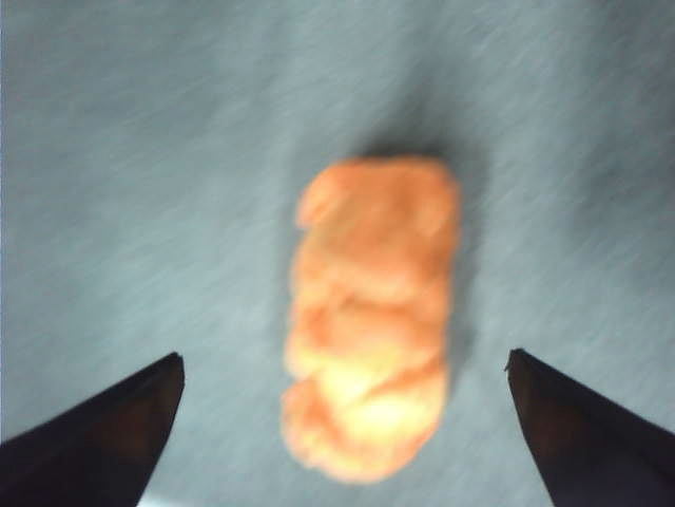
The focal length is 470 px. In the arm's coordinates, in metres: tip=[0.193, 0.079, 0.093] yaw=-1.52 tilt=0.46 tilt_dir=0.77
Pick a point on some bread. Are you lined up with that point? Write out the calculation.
Bread: at (369, 318)
Where the gripper would land: (385, 334)
Gap right in the image ≈ -0.006 m
Gap up in the image ≈ 0.005 m
Image right, in the arm's axes = (cos(yaw), sin(yaw)) = (cos(-1.52), sin(-1.52)) = (0.051, -0.999)
Image up, in the arm's axes = (-sin(yaw), cos(yaw)) = (0.999, 0.051)
Move = gap right × image right + gap up × image up = -0.006 × (0.051, -0.999) + 0.005 × (0.999, 0.051) = (0.005, 0.006) m
Target = tip + move = (0.193, 0.079) + (0.005, 0.006) = (0.198, 0.085) m
Length of the move = √(0.005² + 0.006²) = 0.008 m
Lined up (within 0.02 m)? 0.008 < 0.02, so yes
